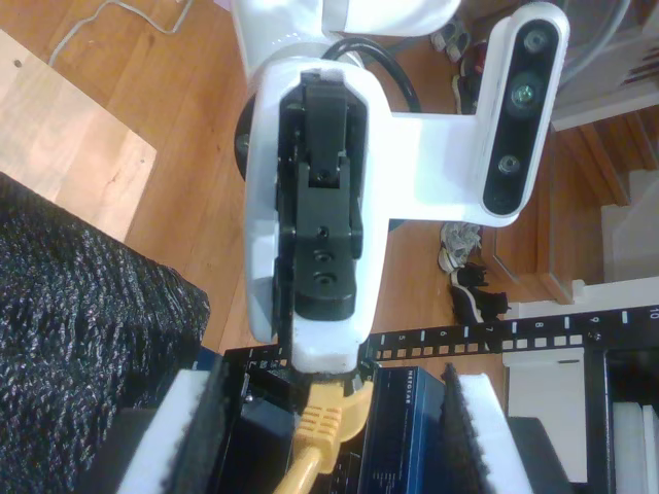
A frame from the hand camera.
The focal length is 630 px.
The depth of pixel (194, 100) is 69.2 inches.
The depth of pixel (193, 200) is 67.0 inches.
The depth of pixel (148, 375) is 23.4 inches.
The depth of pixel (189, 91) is 69.0 inches.
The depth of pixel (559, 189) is 143.0 inches.
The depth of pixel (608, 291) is 140.2 inches.
